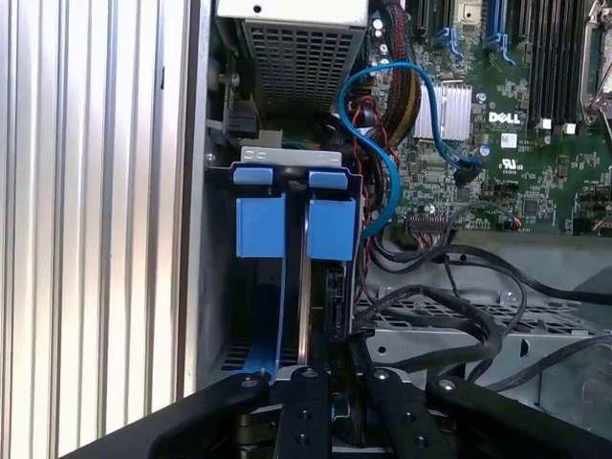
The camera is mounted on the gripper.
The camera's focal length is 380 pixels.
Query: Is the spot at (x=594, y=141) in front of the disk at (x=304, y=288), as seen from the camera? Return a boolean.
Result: False
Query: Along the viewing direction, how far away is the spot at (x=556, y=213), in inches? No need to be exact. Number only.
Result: 12
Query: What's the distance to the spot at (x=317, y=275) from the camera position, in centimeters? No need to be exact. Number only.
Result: 18
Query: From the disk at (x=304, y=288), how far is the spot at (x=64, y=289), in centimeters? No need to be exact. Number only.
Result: 24
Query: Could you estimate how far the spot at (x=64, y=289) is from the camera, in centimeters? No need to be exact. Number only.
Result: 31
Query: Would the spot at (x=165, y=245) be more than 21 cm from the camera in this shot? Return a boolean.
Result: True
